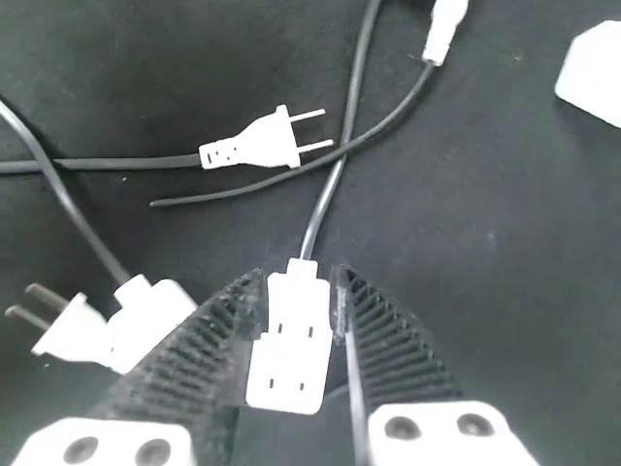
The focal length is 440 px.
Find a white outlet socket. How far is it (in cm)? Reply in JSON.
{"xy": [288, 344], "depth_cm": 16.9}
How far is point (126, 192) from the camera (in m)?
0.18
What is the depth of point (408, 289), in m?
0.19
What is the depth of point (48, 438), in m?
0.07
